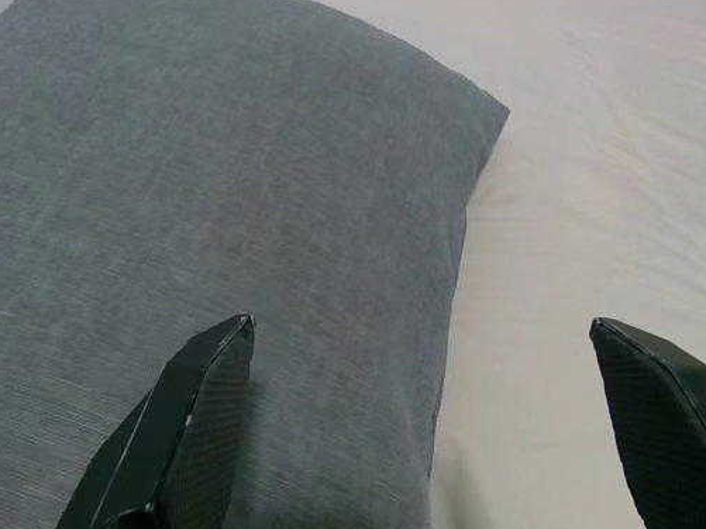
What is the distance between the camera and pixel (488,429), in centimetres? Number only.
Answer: 23.0
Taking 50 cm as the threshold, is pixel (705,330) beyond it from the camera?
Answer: nope
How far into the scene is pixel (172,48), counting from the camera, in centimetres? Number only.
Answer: 23.1
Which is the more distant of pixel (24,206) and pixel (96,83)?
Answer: pixel (96,83)
